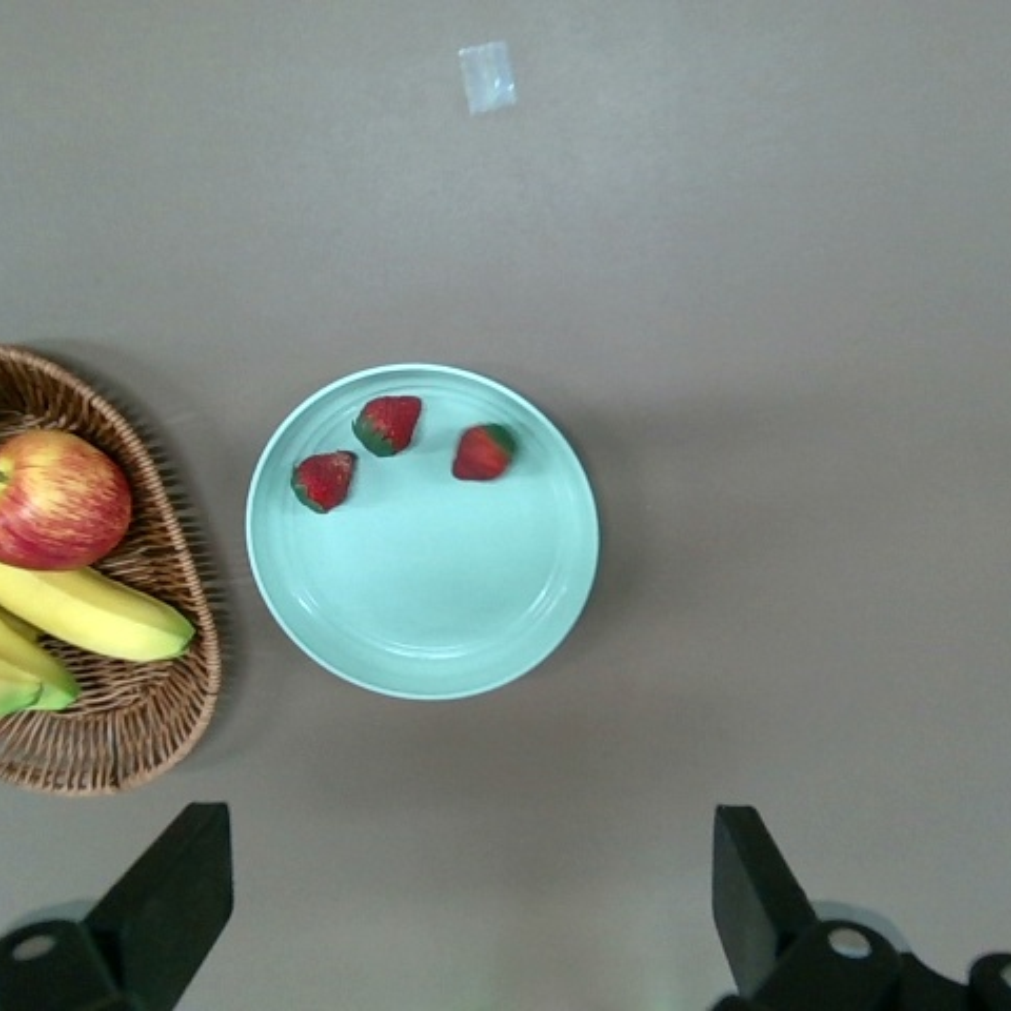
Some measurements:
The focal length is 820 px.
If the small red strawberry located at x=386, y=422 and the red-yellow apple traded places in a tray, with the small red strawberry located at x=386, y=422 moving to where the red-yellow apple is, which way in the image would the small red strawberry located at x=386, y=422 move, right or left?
left
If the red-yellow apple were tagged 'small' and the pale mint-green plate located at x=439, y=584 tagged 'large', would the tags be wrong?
no
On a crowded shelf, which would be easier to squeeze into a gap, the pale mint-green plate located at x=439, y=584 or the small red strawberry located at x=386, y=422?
the small red strawberry
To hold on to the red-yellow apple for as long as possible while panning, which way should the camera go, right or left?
left
